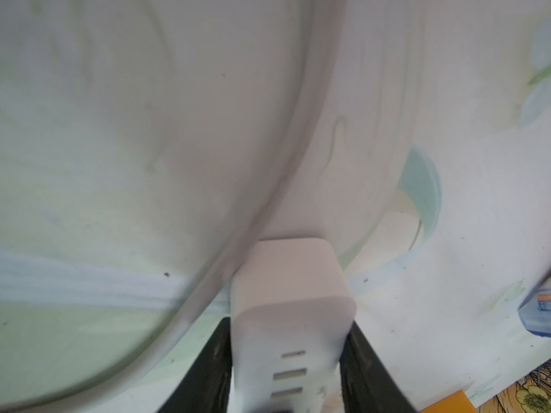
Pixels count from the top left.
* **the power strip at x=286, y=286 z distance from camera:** 2.9in.
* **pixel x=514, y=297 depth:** 7.9in.
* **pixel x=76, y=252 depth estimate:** 2.8in.
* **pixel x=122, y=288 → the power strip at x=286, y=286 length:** 2.2in.
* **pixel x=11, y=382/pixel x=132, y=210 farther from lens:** Pixel x=11, y=382.
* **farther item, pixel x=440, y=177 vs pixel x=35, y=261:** Pixel x=440, y=177.
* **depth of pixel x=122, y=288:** 3.2in.
